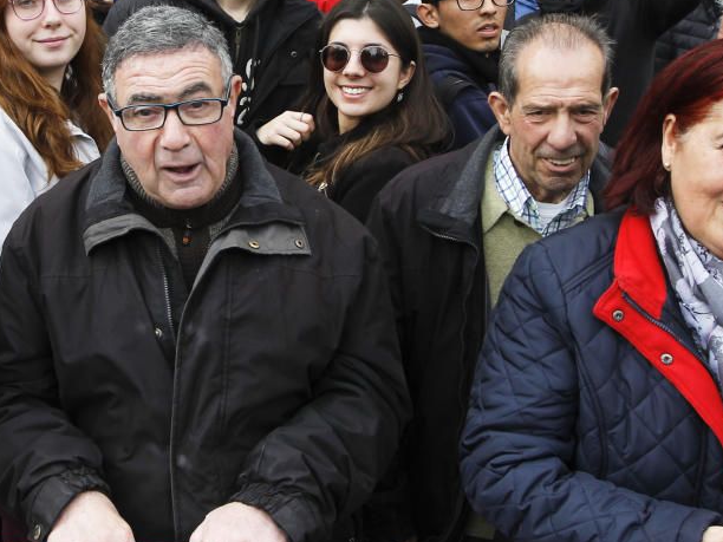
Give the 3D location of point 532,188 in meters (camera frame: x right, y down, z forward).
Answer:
(0.43, -0.21, 2.41)

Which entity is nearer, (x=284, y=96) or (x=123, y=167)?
(x=123, y=167)

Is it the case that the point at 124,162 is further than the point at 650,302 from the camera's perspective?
Yes

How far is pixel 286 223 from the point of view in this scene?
6.68ft

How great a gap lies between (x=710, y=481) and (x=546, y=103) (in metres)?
0.99

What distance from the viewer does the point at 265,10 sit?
12.1ft

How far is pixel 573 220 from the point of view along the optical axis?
2.42 meters

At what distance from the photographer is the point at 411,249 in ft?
7.87

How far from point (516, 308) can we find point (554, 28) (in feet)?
2.89

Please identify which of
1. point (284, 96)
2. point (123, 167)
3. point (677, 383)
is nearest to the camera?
point (677, 383)

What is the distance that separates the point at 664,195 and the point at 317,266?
73 centimetres

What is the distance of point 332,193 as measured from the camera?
9.33 feet

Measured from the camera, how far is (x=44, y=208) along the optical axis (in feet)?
6.88

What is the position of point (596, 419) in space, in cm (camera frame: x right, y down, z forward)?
(43, 27, 179)

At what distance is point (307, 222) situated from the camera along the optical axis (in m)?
2.08

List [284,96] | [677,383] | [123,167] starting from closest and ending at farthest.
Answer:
[677,383]
[123,167]
[284,96]

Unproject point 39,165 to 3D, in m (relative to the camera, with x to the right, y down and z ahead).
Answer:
(-0.81, -0.27, 2.53)

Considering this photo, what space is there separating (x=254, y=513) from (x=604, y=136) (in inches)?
109

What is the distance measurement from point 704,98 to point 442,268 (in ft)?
2.62

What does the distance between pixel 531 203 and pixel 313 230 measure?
615mm

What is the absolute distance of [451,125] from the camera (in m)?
3.05

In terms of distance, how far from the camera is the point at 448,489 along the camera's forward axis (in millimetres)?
2453

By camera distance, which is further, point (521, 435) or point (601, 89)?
point (601, 89)
